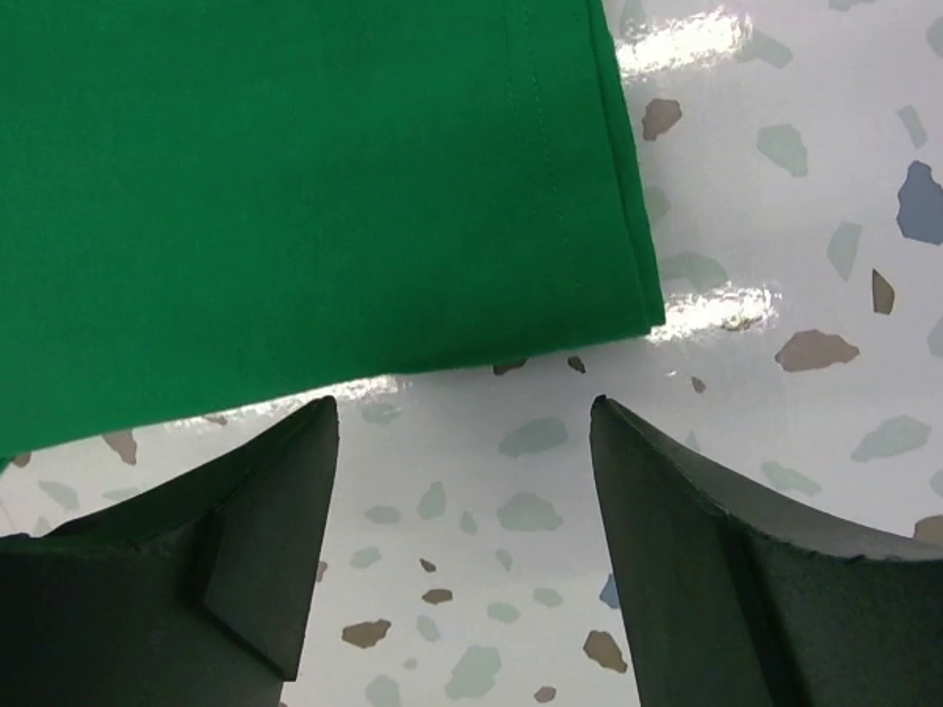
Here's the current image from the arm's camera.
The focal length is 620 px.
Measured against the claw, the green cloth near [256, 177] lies left.
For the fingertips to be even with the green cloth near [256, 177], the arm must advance 2.3 inches.
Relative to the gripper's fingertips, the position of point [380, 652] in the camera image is lower.
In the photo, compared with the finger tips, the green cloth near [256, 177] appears higher.
